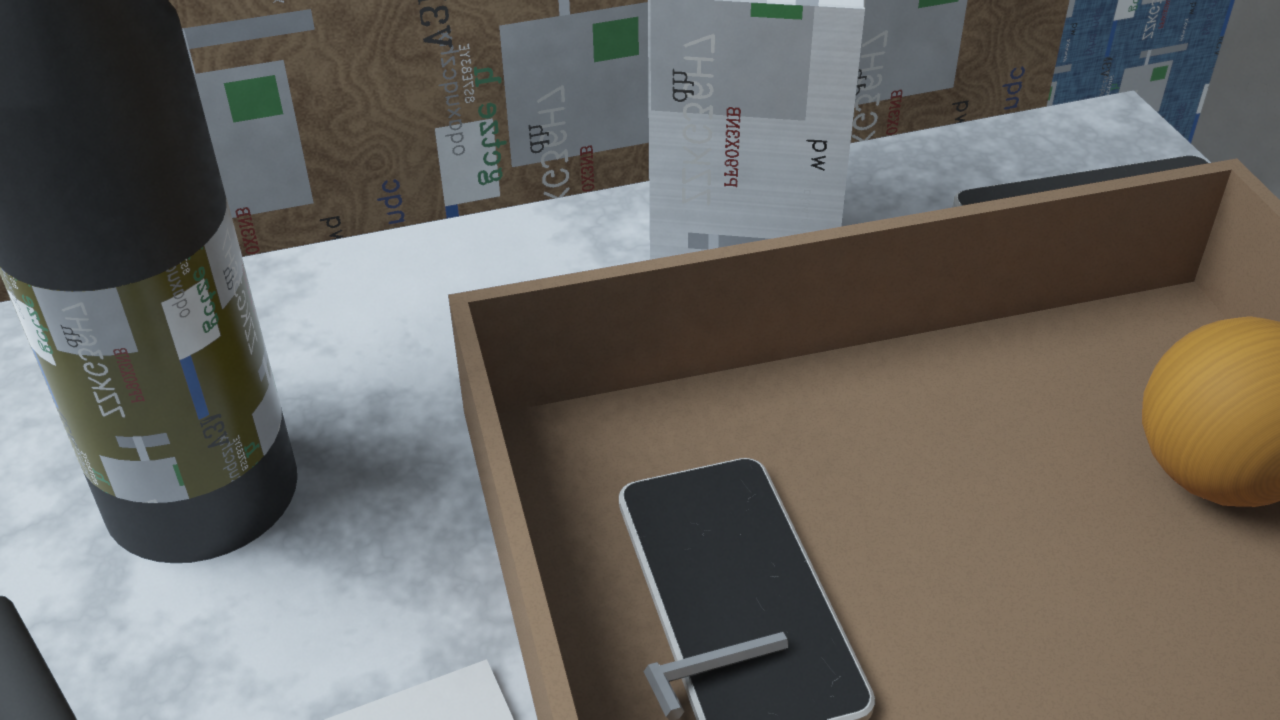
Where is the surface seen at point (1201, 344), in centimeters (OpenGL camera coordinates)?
(23.9, 0.7, -58.8)

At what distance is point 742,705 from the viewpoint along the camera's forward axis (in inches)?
21.14

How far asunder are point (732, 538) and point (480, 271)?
237 millimetres

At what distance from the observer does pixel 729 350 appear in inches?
26.82

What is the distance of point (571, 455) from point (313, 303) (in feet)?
0.601

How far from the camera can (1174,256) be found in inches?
28.32

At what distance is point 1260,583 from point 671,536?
251mm

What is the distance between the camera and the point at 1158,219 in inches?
27.48

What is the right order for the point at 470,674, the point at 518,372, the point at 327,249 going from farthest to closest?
the point at 327,249, the point at 518,372, the point at 470,674

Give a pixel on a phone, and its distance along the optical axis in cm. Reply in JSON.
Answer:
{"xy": [742, 592], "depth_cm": 57.7}

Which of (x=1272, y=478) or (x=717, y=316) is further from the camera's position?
(x=717, y=316)

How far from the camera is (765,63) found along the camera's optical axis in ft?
2.154

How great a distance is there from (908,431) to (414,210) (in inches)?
15.51

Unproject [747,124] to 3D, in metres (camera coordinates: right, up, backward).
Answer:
(0.053, 0.116, -0.681)

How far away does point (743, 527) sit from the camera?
1.979ft

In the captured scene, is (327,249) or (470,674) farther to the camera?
(327,249)

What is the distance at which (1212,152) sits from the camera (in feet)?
8.129

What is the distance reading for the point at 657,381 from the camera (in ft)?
2.239
